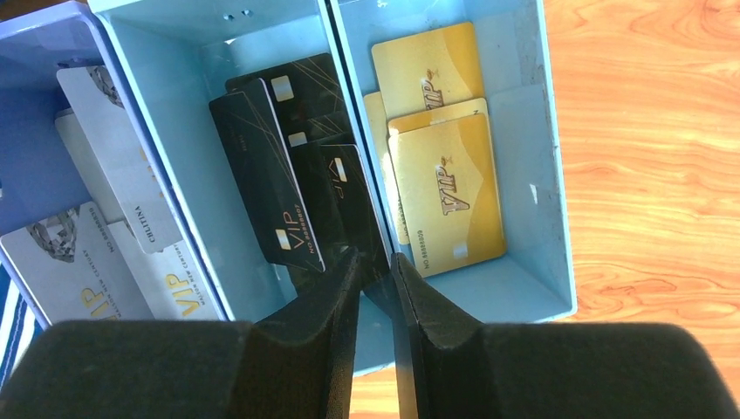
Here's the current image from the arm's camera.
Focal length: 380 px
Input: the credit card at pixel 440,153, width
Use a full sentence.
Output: The width across the credit card at pixel 440,153 works out to 5.4 centimeters.
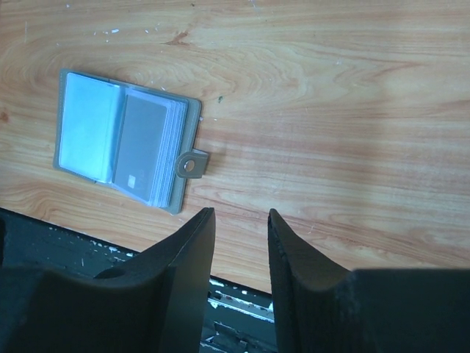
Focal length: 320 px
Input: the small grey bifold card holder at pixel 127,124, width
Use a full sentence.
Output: The width across the small grey bifold card holder at pixel 127,124 works out to 9.7 centimeters.
